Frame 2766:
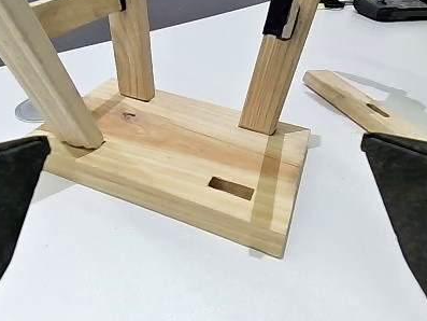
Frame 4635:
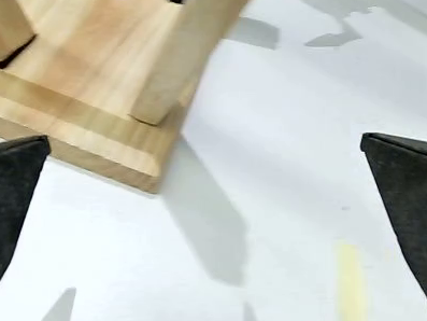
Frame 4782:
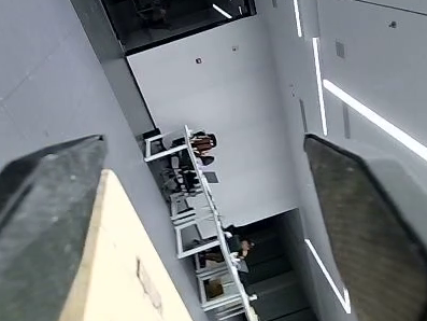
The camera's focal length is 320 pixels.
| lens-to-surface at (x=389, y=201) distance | 6.1 centimeters |
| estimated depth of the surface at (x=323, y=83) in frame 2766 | 39.7 centimeters |
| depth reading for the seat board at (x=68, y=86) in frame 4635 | 20.5 centimeters |
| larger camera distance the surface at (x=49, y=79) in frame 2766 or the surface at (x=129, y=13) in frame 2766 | The surface at (x=129, y=13) in frame 2766 |
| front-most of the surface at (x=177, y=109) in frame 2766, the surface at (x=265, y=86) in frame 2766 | The surface at (x=265, y=86) in frame 2766 |
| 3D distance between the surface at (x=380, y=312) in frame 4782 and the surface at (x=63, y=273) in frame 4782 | 7.1 centimeters |
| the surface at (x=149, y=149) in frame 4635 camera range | 19.9 centimeters |
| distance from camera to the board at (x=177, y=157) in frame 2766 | 26.7 centimeters |
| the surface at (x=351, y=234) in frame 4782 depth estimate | 7.4 centimeters |
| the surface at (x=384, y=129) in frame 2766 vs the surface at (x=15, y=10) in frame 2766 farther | The surface at (x=384, y=129) in frame 2766 |
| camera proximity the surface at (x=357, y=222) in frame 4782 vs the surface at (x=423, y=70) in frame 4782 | The surface at (x=357, y=222) in frame 4782 |
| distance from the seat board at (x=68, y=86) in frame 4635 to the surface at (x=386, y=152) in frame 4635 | 18.8 centimeters |
